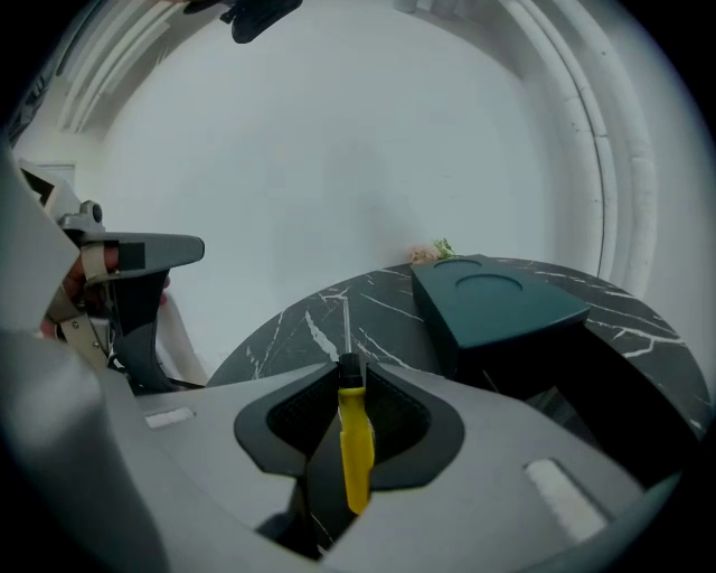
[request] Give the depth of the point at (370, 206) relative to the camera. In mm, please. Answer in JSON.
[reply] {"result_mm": 519}
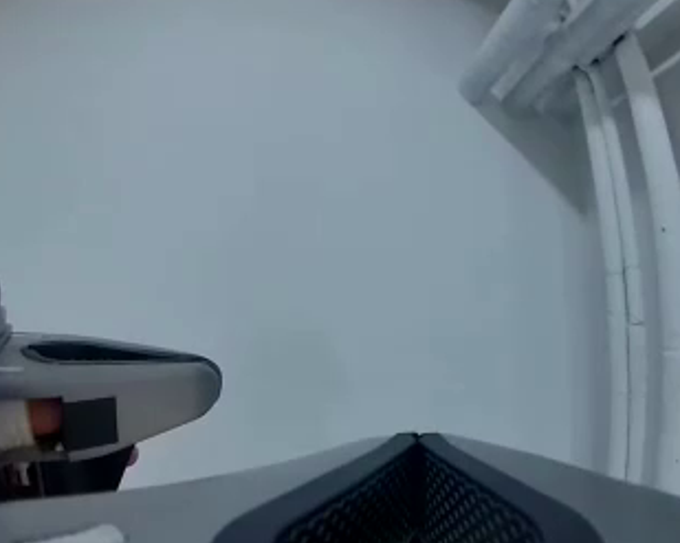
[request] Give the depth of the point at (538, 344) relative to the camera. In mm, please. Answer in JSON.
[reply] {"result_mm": 956}
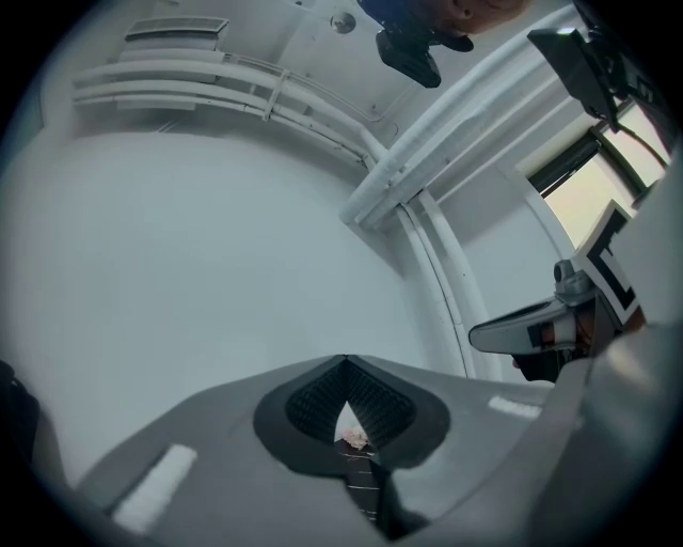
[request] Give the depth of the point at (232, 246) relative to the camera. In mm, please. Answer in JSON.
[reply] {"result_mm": 613}
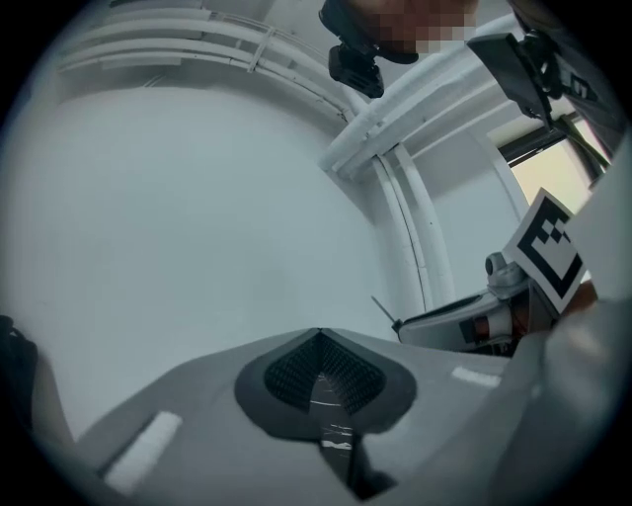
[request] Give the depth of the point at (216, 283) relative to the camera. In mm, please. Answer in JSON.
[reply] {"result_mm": 488}
